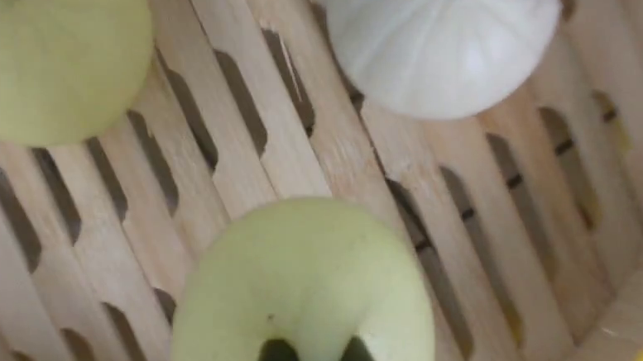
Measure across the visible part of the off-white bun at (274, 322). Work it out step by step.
Real size ~ 4.4 cm
Edges: (173, 340), (427, 297)
Size in the image = sqrt((427 - 173)**2 + (340 - 297)**2) = 258 px
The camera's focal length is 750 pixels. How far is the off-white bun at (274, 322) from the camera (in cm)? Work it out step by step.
Distance = focal length * real size / size in the image = 750 * 4.4 / 258 = 12.8 cm
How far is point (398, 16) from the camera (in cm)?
15.8
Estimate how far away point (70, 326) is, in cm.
20.8
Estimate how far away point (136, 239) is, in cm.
20.8
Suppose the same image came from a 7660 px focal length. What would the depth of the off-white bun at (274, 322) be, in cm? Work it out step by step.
Distance = focal length * real size / size in the image = 7660 * 4.4 / 258 = 130.6 cm
